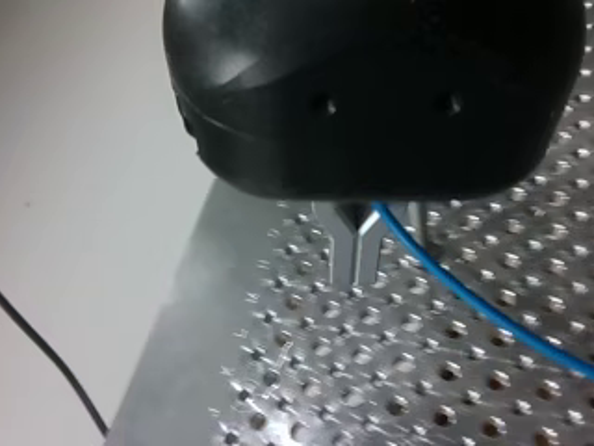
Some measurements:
### Who is nearer to the camera, the point at (19, 69) or the point at (555, 192)?
The point at (555, 192).

### Who is nearer to the camera, the point at (125, 223) or the point at (507, 255)?
The point at (507, 255).

### Can you tell how far the point at (268, 376) is from the camera?
26.8 cm.

### Estimate the true distance between the point at (268, 376) and the point at (507, 255).
13.0 cm.

### How far would I have to move to get from the point at (19, 69) to the point at (555, 192) in a straight line?
41.5 cm.

### The point at (251, 365) — depth?
27.3 cm.

### I want to know how far the point at (500, 201) is from the camera.
29.1 cm.

